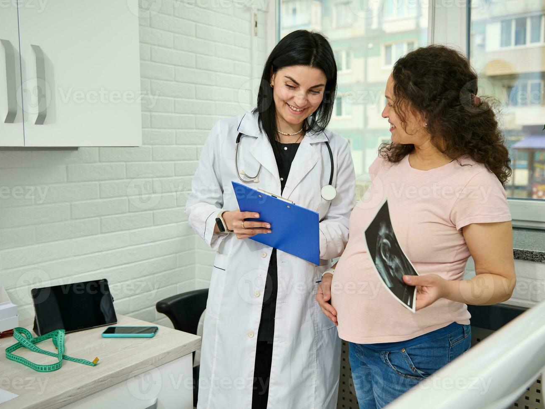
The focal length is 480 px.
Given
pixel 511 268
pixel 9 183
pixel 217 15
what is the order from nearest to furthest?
pixel 511 268 < pixel 9 183 < pixel 217 15

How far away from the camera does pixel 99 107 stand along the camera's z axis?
1.75 m

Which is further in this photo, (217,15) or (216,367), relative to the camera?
(217,15)

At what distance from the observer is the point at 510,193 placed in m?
2.05

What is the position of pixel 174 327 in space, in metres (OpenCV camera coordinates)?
(-0.47, 0.59, 2.30)

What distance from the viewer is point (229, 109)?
9.22ft

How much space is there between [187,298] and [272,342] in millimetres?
852

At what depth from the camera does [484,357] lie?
37 centimetres

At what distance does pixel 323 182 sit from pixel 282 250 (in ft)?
0.89

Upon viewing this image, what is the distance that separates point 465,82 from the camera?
117cm

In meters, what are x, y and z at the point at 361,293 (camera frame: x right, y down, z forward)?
(0.23, 0.23, 1.22)

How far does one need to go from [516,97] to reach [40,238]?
2.08 meters

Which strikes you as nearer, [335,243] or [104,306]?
[335,243]

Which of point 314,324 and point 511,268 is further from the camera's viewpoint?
point 314,324

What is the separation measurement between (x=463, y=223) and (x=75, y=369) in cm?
126

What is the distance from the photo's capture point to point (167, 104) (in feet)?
8.12

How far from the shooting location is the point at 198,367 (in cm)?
221

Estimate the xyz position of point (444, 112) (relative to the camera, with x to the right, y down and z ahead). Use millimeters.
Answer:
(417, -224, 1141)

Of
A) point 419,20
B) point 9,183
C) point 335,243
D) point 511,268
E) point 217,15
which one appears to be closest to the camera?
point 511,268

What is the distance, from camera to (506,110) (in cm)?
200

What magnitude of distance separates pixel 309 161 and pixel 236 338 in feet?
2.08

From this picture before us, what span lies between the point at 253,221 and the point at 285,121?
1.40 feet

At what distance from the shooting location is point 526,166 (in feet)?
6.53
